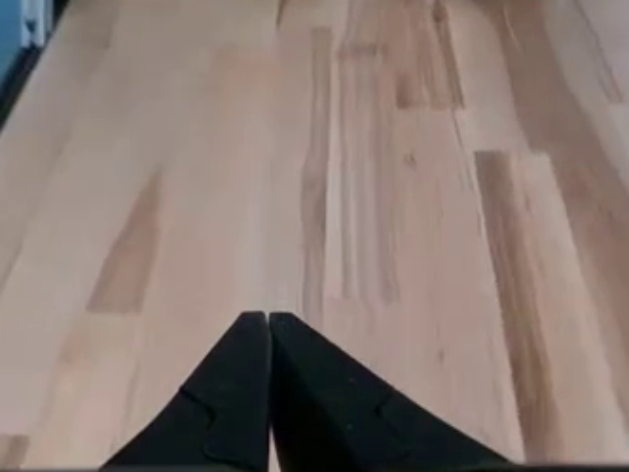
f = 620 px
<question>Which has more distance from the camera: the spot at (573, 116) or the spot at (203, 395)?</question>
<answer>The spot at (573, 116)</answer>
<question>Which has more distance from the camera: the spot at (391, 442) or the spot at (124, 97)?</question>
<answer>The spot at (124, 97)</answer>
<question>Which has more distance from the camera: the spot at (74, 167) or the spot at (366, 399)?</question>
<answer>The spot at (74, 167)</answer>
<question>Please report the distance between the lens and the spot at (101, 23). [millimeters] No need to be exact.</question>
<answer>Roughly 481 millimetres</answer>
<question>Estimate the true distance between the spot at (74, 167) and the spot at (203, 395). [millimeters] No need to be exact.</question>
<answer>Roughly 342 millimetres</answer>
